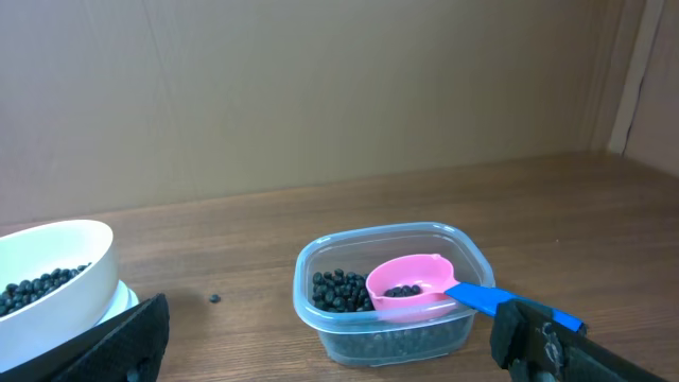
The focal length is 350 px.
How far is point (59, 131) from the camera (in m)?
0.57
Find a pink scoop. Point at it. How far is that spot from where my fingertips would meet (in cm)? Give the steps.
Where the fingertips would meet: pixel (335, 316), depth ≈ 9.5 cm
Pink scoop: pixel (425, 271), depth ≈ 31.7 cm
Ahead = object depth - fingertip depth = 31.7 - 9.5 = 22.2 cm
Right of the fingertips ≈ 8.3 cm
Down from the fingertips ≈ 4.0 cm
Distance = sqrt(ahead^2 + right^2 + down^2) = sqrt(22.2^2 + 8.3^2 + 4.0^2) = 24.0 cm
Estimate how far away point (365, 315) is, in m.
0.24
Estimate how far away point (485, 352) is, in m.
0.28
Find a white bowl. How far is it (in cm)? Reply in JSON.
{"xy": [65, 244], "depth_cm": 37.0}
